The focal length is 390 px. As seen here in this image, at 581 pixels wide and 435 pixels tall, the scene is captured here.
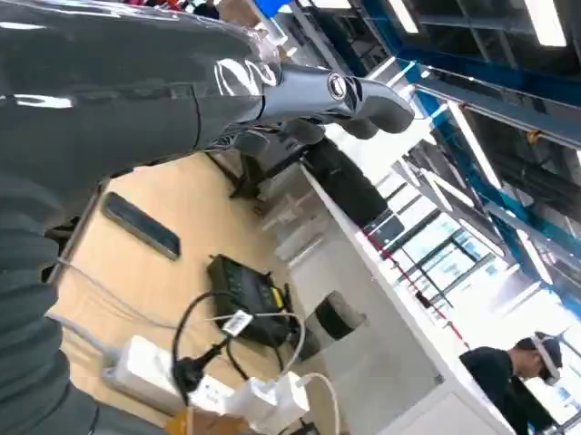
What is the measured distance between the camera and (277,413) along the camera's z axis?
18.33 inches

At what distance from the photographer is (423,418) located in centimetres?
49.0

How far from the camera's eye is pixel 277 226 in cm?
128.0

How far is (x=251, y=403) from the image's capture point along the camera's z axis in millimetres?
452

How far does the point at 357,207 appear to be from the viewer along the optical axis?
3.571ft

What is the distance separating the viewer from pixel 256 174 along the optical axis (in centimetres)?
125.5

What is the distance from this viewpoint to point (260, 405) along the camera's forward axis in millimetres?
454
